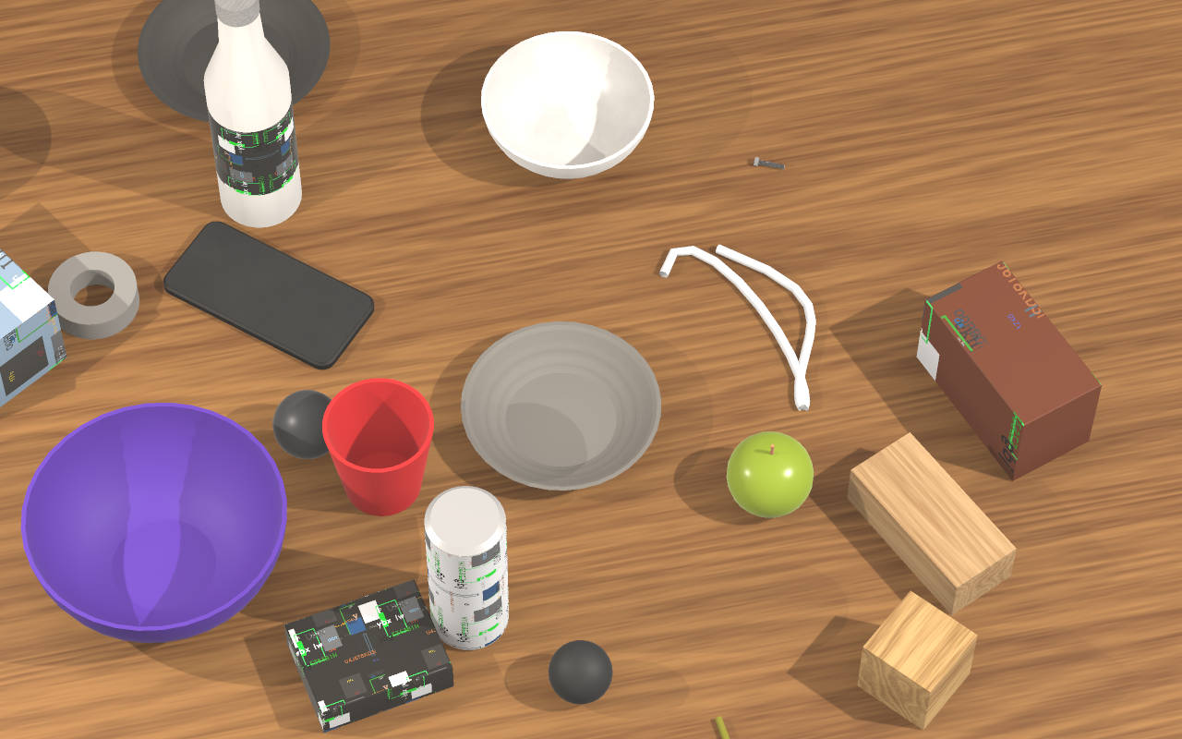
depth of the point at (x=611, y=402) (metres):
2.46
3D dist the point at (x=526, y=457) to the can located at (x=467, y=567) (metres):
0.19
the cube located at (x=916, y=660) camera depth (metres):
2.29
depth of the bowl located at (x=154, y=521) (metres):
2.40
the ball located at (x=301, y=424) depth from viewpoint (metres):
2.40
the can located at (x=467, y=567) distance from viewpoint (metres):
2.26
